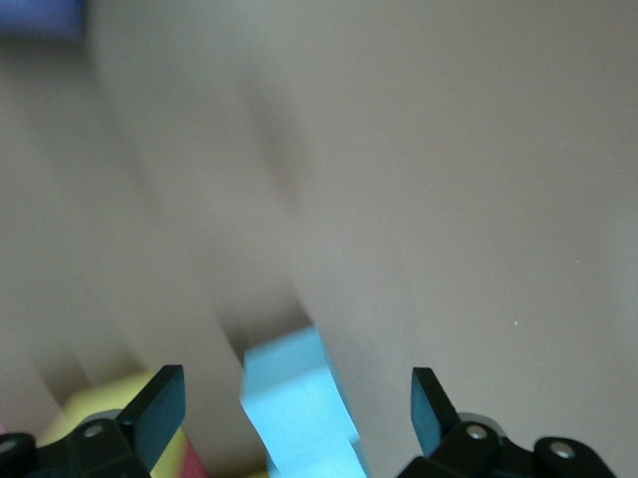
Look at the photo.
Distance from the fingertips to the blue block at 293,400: 87mm.
